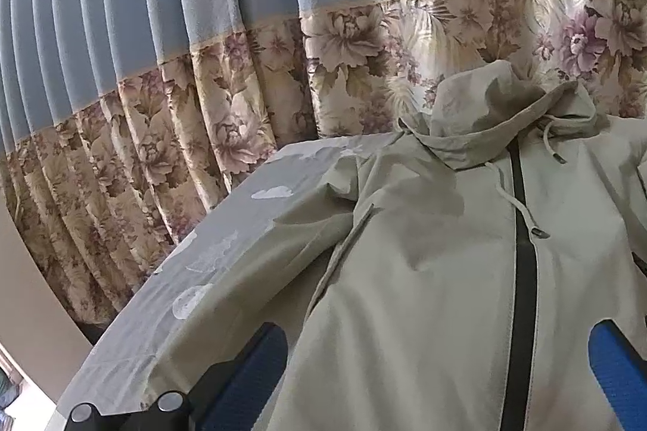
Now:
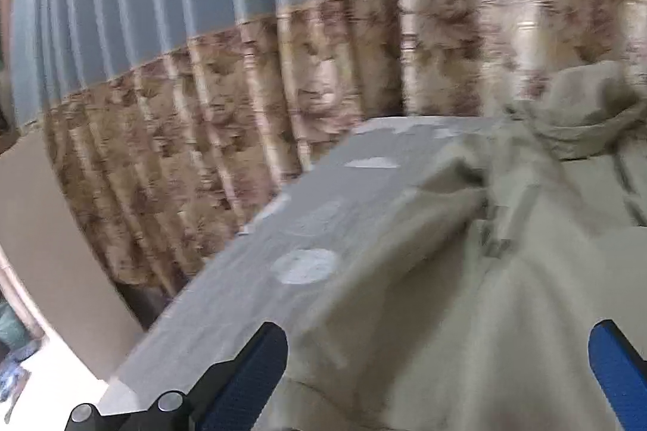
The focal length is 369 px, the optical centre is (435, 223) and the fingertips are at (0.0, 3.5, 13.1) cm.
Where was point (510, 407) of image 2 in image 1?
out of view
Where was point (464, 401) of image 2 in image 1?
[267, 430]
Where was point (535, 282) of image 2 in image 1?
[345, 313]
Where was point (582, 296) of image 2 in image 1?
[390, 327]
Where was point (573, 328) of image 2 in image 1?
[377, 361]
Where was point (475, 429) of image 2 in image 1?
out of view
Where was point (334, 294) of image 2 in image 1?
[182, 330]
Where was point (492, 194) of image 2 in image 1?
[354, 219]
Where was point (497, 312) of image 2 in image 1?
[306, 345]
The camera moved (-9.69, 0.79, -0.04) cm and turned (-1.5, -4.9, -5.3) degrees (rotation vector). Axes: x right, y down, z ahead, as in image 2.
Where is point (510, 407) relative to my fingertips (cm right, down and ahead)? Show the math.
Same point in image 1: out of view, so can't triangulate
Depth ≈ 16.1 cm
Right of the camera ≈ 3.7 cm
Down from the camera ≈ 9.0 cm
Offset = (right, down, depth) − fingertips = (3.7, 9.0, 16.1) − (0.0, 3.5, 13.1) = (3.7, 5.5, 3.0) cm
If I closed now, would that point be between the fingertips? no
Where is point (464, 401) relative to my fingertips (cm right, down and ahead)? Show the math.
Same point in image 1: (267, 430)
Lens distortion: too large to triangulate
Depth ≈ 16.5 cm
Right of the camera ≈ 1.4 cm
Down from the camera ≈ 8.7 cm
Offset = (right, down, depth) − fingertips = (1.4, 8.7, 16.5) − (0.0, 3.5, 13.1) = (1.4, 5.2, 3.4) cm
If I closed now, would that point be between the fingertips? no
